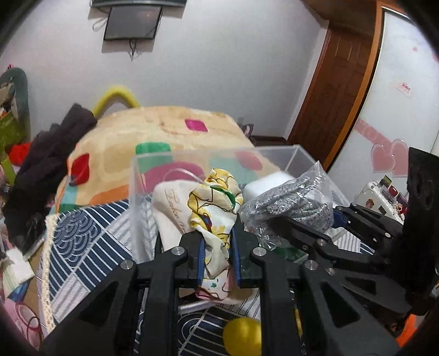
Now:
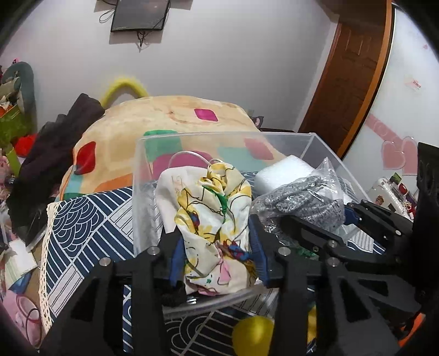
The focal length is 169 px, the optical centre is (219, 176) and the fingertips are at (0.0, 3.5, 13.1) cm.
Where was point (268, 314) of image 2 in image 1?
[256, 316]
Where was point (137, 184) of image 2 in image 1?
[133, 197]
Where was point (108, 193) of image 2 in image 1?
[104, 206]
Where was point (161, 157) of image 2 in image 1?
[153, 172]
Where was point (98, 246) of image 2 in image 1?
[97, 256]
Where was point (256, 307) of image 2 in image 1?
[244, 309]
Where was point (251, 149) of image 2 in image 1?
[241, 160]
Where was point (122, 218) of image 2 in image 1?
[118, 230]
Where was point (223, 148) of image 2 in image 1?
[214, 160]
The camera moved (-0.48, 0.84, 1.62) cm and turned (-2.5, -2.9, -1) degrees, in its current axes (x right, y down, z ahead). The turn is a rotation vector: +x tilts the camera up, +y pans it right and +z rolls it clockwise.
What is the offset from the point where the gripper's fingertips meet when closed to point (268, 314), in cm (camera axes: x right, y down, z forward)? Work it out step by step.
Same point in image 1: (256, 316)
Lens distortion: too large to triangulate
Estimated depth ≈ 12.4 cm
Right of the camera ≈ 5.0 cm
Down from the camera ≈ 14.1 cm
From the fingertips = (right, down, depth) - fingertips = (5.0, 14.1, 12.4) - (0.0, 3.5, 13.1) = (5.0, 10.6, -0.7) cm
Would closing now pinch that exact spot? no
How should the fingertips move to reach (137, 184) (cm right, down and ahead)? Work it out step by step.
Same point in image 1: (133, 197)
Lens distortion: too large to triangulate
Estimated depth ≈ 11.9 cm
Right of the camera ≈ -6.3 cm
Down from the camera ≈ 0.6 cm
From the fingertips = (right, down, depth) - fingertips = (-6.3, 0.6, 11.9) - (0.0, 3.5, 13.1) = (-6.3, -2.9, -1.2) cm
Would closing now pinch that exact spot? no
